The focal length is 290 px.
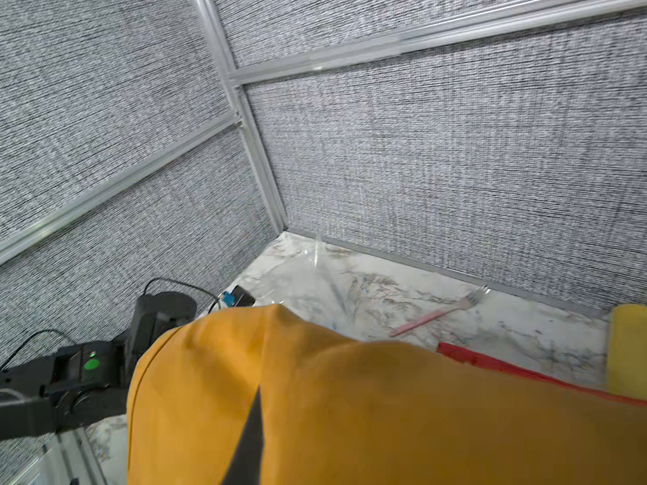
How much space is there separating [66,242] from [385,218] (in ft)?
2.412

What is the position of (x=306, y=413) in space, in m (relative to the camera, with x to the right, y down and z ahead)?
(-0.005, 0.042, 0.079)

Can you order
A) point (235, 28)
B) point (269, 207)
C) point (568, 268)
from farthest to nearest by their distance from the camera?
1. point (269, 207)
2. point (235, 28)
3. point (568, 268)

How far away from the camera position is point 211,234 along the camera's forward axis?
2.795 ft

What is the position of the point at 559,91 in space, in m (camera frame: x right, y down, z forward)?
(0.332, -0.202, 0.451)

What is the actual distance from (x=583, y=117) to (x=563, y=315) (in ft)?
1.104

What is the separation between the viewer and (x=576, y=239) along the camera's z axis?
1.792 feet

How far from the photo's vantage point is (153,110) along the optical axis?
2.139ft

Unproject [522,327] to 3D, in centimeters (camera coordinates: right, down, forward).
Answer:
(36.8, 14.8, 60.4)

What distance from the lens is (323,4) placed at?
1.834 ft

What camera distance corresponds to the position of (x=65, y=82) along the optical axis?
511mm

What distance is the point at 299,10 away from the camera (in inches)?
23.20

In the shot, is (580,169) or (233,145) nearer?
(580,169)

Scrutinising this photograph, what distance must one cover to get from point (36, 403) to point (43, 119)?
501 millimetres

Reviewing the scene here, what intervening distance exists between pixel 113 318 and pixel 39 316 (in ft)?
0.479

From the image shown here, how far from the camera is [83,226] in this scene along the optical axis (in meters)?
0.588

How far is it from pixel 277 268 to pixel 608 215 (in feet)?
2.294

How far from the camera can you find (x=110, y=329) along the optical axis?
0.675m

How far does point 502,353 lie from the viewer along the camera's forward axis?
57.6 centimetres

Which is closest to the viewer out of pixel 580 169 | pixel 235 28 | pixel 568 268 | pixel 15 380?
pixel 15 380

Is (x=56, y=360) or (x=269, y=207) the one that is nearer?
(x=56, y=360)

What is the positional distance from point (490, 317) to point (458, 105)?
0.389 metres

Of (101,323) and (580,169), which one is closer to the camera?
(580,169)
